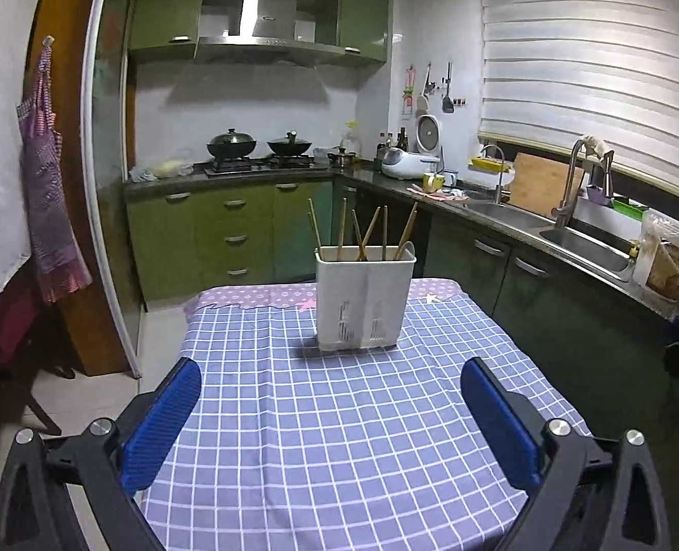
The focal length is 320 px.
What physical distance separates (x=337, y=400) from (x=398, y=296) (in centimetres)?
18.0

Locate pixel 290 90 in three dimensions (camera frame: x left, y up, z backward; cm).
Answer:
(35.8, 139.7, -206.5)

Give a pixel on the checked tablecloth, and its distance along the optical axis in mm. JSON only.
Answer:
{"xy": [333, 450], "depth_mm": 332}

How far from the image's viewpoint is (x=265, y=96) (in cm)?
199.9

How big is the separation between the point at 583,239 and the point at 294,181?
1.580 m

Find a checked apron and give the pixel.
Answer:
(46,183)

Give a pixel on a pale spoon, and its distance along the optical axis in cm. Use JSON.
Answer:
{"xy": [407, 248], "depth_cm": 49.8}

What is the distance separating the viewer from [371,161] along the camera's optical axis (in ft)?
7.634

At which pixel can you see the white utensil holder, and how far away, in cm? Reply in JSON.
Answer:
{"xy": [363, 296], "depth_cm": 46.3}

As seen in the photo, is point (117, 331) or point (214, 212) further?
point (214, 212)

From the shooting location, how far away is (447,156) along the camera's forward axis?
1761 millimetres

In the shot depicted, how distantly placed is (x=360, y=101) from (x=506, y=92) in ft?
4.165

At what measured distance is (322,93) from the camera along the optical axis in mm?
2186

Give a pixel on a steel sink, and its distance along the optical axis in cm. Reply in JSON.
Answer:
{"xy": [584, 243], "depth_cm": 91.9}

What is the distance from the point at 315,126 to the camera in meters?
2.280

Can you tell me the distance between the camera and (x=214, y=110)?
187.3 cm

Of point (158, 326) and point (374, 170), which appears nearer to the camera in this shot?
point (158, 326)

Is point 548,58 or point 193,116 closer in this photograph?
point 548,58

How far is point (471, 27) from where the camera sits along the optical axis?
1.333 m

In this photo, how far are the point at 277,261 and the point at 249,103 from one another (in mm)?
1185

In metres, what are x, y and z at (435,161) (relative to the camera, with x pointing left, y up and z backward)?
(-0.579, 0.681, -1.736)

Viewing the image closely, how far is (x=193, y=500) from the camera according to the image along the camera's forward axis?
24.3cm
